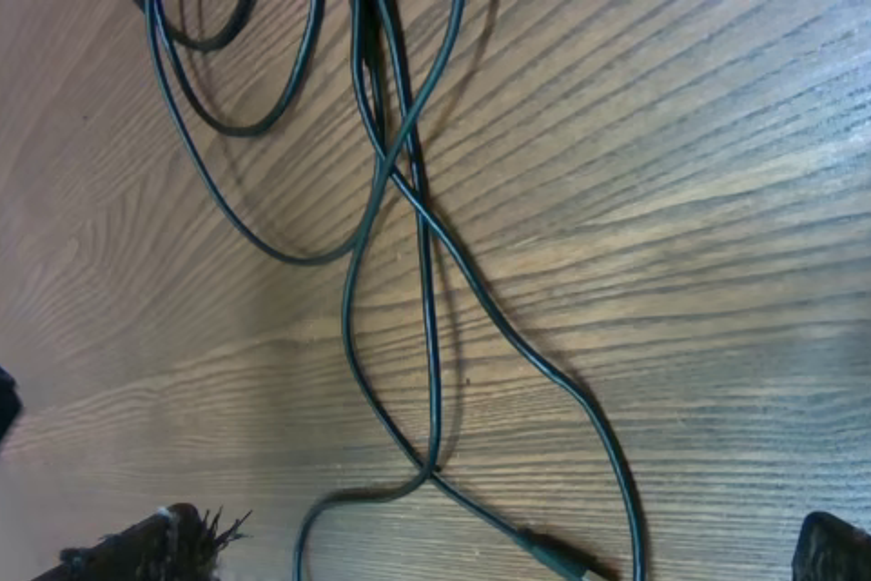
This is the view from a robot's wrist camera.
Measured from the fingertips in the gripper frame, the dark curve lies 2 inches to the left, 3 inches up and 8 inches forward.
